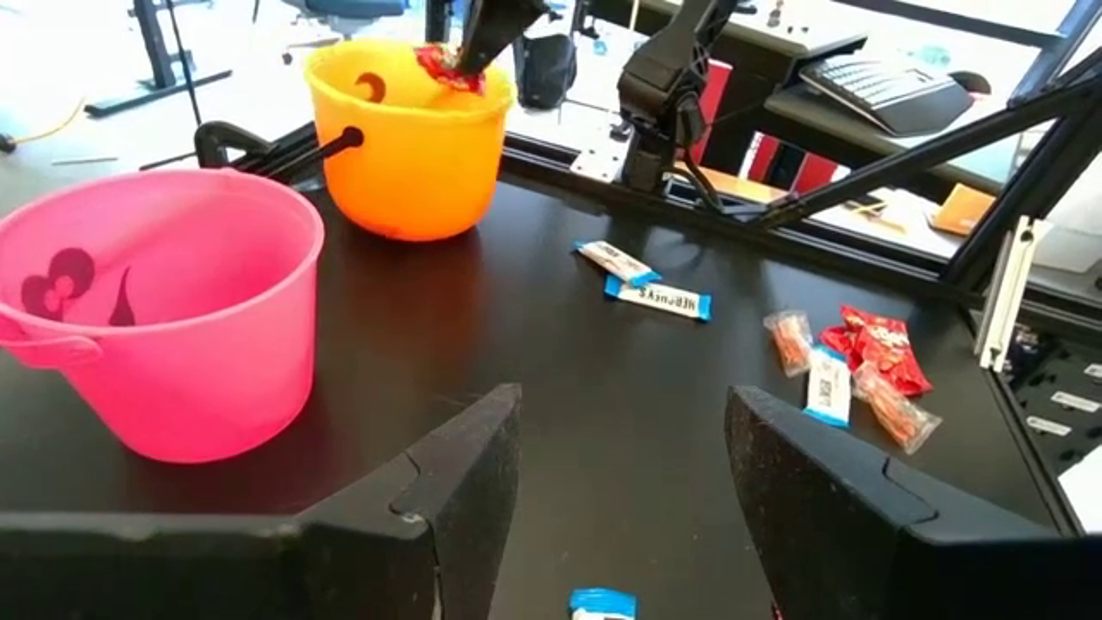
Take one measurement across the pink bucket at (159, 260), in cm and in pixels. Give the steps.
Real span ≈ 16.5 cm
Opposite edges: (161, 171), (161, 458)
Span in the image = 458 − 171 = 287 px
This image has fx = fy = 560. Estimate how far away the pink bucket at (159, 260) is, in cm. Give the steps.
Depth = focal length × real span ÷ span in the image = 560 × 16.5 ÷ 287 = 32.2 cm
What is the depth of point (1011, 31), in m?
2.67
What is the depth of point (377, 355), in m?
0.40
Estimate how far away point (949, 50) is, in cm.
289.4
